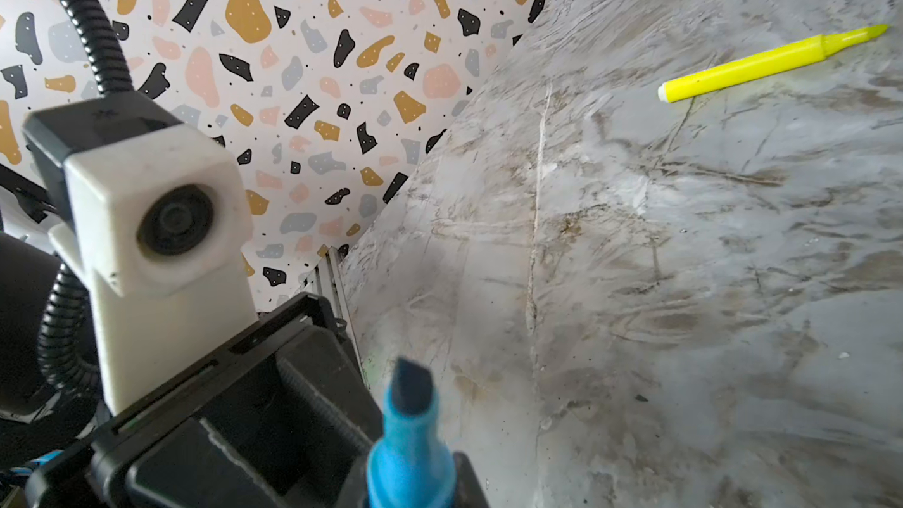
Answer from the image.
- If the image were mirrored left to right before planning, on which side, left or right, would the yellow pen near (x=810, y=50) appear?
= left
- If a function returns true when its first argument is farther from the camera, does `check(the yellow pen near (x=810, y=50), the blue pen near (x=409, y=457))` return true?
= yes
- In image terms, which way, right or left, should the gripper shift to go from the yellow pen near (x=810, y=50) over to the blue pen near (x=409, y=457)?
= left
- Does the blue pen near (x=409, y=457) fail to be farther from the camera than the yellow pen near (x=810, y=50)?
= yes
